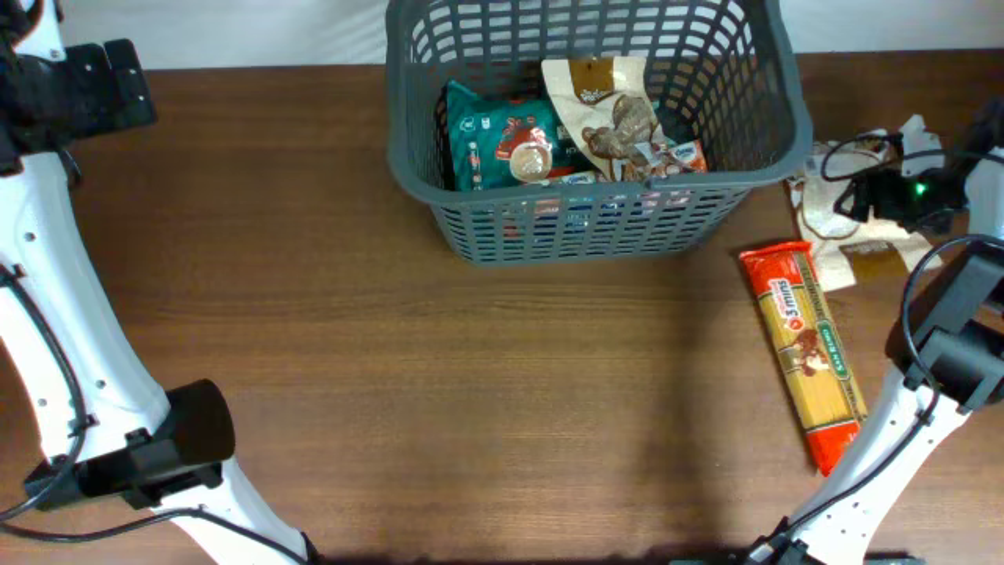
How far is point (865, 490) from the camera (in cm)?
65.1
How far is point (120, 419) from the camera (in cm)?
43.3
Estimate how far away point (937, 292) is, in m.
0.61
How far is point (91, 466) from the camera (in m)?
0.49
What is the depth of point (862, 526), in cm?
65.8
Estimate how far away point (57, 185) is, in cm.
42.3
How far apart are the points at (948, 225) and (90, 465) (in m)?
0.95
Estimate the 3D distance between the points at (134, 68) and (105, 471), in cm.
31.7
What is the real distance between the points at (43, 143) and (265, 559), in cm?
38.7
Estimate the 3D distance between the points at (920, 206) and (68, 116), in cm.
88.2
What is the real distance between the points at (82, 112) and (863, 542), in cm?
75.8
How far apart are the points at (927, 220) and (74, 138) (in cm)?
92.6
